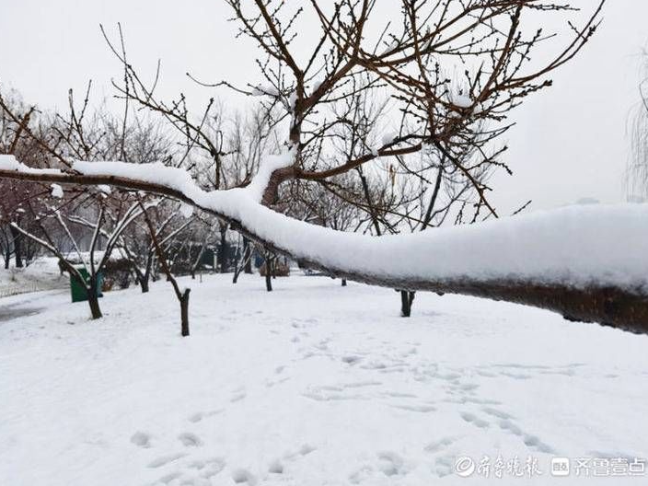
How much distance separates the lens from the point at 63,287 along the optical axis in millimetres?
18948

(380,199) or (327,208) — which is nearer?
(380,199)

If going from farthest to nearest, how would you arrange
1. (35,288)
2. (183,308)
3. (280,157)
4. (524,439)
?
(35,288) > (183,308) > (524,439) > (280,157)

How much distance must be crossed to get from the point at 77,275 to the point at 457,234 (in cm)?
917

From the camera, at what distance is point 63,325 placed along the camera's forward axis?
24.8 ft

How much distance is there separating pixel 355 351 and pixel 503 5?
4.18 meters

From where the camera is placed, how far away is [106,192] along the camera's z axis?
2388mm

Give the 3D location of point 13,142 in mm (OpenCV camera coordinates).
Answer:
(-1499, -487, 1848)

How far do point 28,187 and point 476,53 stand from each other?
42.3 feet

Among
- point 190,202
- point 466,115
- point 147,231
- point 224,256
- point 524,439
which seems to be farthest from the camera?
point 224,256

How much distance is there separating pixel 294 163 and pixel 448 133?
849 millimetres

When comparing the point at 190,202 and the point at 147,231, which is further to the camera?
the point at 147,231

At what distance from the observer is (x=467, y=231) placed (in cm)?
65

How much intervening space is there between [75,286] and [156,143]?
555 centimetres

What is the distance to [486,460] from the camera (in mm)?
2571

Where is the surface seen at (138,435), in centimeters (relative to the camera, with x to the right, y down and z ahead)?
(-149, 154, 307)

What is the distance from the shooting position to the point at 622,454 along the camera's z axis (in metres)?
2.55

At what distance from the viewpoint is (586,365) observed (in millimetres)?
4422

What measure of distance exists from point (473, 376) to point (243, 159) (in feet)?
64.4

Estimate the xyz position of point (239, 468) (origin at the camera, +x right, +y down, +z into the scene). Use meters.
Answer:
(-0.57, 1.53, 2.60)

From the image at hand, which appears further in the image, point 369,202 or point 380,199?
point 380,199

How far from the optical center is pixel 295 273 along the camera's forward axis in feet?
84.2

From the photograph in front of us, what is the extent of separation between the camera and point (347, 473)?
98.7 inches
